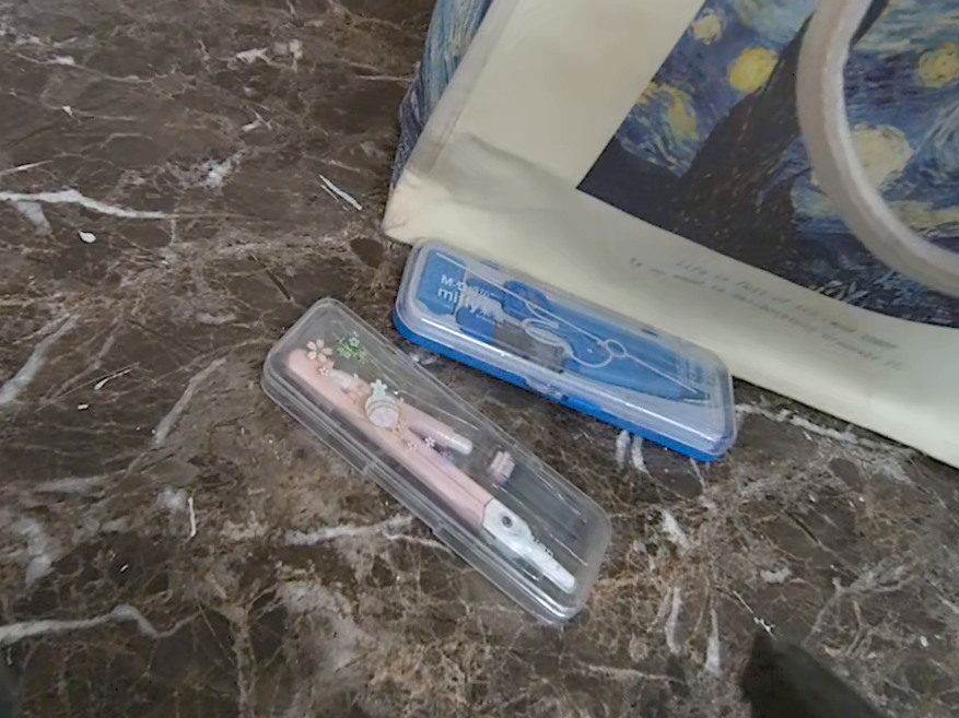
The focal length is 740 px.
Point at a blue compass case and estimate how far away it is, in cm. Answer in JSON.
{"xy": [563, 349], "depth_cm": 32.0}
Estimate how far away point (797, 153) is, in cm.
28.0
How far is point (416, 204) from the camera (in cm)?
34.9
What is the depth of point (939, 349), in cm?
34.3
